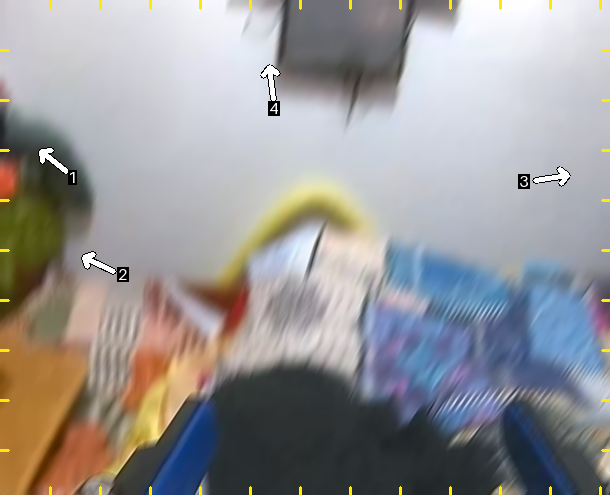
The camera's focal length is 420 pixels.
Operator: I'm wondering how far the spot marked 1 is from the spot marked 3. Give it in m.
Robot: Around 1.90 m.
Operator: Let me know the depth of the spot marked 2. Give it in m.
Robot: That's 1.56 m.
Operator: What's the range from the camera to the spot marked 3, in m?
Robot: The spot marked 3 sits about 1.41 m away.
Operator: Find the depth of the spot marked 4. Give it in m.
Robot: Roughly 1.30 m from the viewpoint.
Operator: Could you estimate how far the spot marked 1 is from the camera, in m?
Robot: Estimated at 1.16 m.
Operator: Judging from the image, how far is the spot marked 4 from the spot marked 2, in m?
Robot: About 1.02 m apart.
